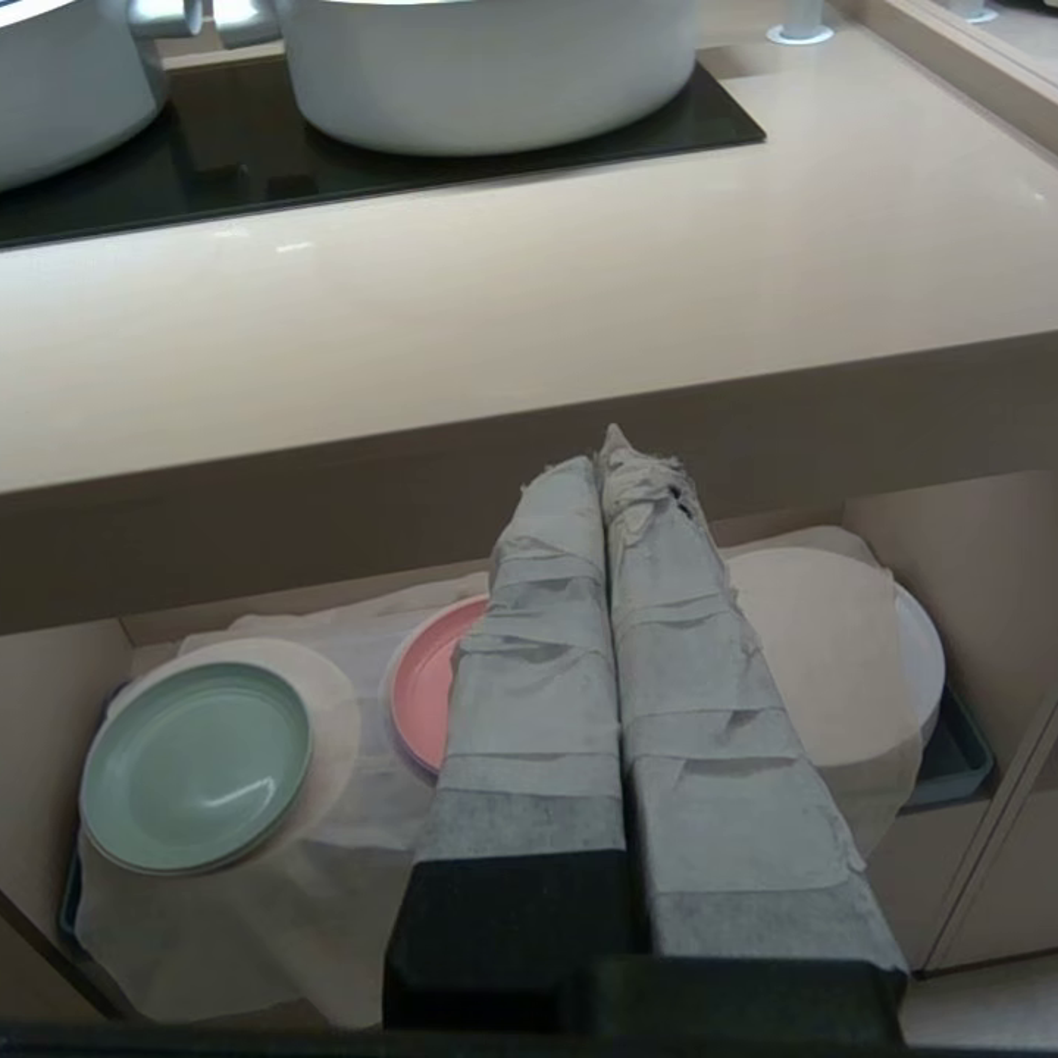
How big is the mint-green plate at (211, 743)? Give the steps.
True size ≈ 19.1 cm
Endpoints: (134, 869), (258, 667)
Apparent size = √((258 - 134)² + (869 - 667)²) = 237 px
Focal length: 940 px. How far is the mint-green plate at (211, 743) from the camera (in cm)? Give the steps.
Depth = focal length × true size / apparent size = 940 × 19.1 / 237 = 75.8 cm
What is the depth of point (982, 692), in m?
0.790
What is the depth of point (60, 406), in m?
0.475
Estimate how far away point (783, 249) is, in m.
0.532
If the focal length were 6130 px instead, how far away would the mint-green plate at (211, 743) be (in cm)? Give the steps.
Depth = focal length × true size / apparent size = 6130 × 19.1 / 237 = 494.0 cm
